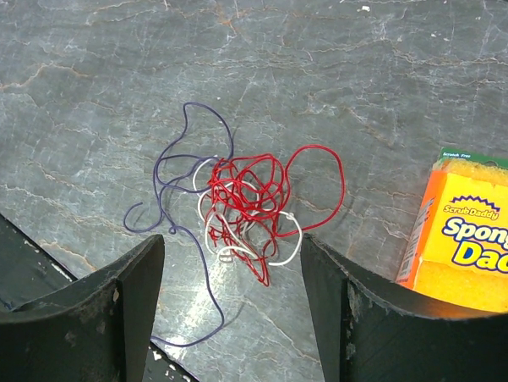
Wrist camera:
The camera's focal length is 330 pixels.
**How far would my fingertips travel in a straight line to get to the yellow sponge box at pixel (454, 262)? Tell me briefly.**
About 11.9 cm from the yellow sponge box.

